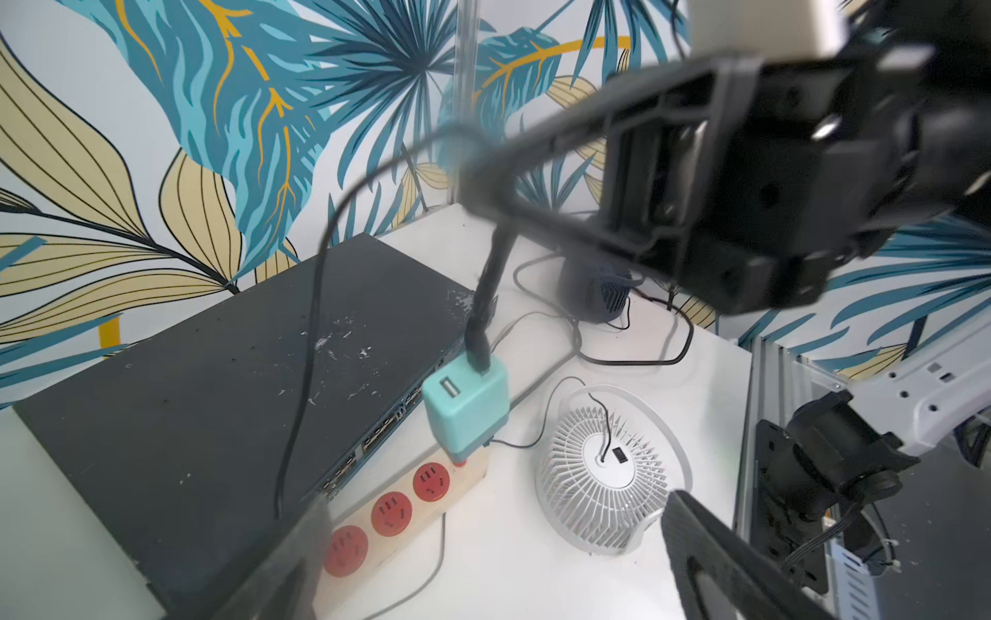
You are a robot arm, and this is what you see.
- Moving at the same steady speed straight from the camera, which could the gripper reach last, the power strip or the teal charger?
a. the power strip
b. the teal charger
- a
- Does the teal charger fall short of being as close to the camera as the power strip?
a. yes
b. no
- b
